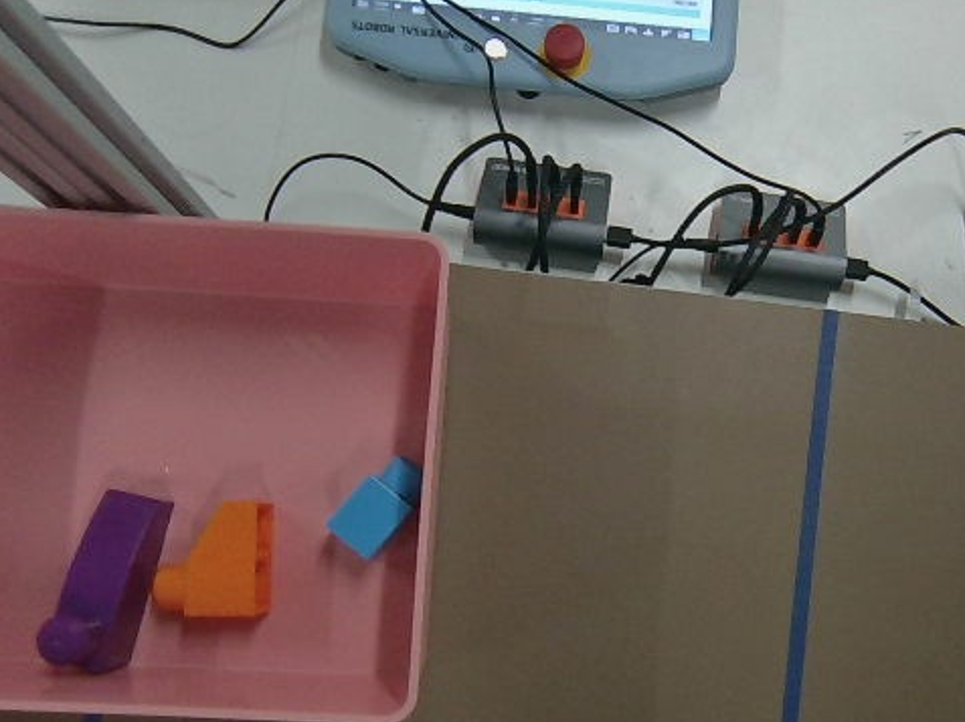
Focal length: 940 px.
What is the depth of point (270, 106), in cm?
69.6
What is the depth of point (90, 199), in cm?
45.9
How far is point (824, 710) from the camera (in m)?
0.55
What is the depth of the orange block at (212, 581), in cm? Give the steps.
True span ≈ 5.2 cm
Edge pixels: (212, 520), (212, 617)
Span in pixels = 617 - 520 = 97 px
Depth = focal length · true span / span in pixels = 940 · 5.2 / 97 = 50.4 cm
